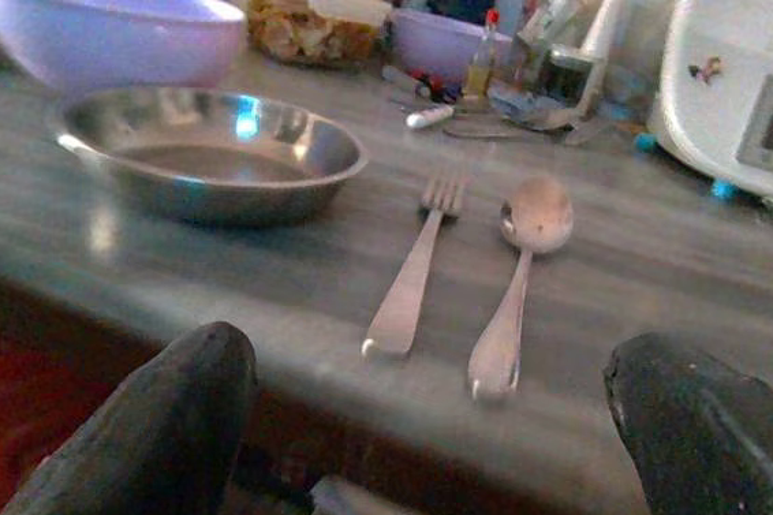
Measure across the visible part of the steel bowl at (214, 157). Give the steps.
Real size ≈ 12.3 cm
Endpoints: (56, 138), (352, 175)
Size in pixels = √((352 − 56)² + (175 − 138)²) = 298 px
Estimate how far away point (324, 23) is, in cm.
53.8
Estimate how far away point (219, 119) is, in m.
0.31
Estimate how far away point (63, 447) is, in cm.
6.6
